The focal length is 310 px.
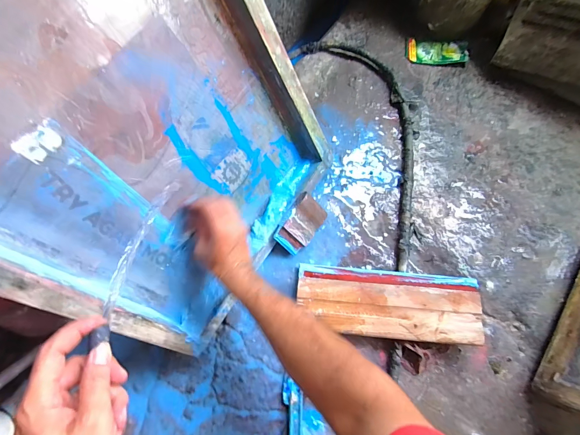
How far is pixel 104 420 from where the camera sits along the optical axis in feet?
0.767

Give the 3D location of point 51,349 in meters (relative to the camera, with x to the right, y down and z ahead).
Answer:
(-0.194, 0.107, 0.248)

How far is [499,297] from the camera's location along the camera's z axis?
0.606 metres

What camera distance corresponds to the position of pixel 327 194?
650mm

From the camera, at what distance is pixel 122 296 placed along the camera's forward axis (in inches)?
17.04

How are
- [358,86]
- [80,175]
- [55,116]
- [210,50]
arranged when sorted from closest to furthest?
[55,116]
[80,175]
[210,50]
[358,86]

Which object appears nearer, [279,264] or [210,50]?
[210,50]

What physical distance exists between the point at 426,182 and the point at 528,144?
28.1 centimetres

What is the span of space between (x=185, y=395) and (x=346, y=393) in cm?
35.3

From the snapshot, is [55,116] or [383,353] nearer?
[55,116]

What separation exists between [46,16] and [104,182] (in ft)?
0.558

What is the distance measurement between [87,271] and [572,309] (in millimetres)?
824

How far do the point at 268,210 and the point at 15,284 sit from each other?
0.372 metres

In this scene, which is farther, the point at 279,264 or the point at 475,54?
the point at 475,54

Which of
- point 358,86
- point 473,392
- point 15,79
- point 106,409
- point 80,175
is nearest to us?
point 106,409

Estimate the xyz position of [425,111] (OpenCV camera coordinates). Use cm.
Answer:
(32.0, -25.2, 72.4)

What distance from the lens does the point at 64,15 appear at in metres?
0.299

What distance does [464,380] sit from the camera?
1.837 ft

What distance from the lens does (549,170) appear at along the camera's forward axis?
2.332ft

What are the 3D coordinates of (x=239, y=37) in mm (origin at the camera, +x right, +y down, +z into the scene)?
(-73, -259, 441)

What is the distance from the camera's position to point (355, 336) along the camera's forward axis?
559 mm

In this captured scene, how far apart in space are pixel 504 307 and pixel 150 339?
0.645m

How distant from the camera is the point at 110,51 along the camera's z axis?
1.095 ft
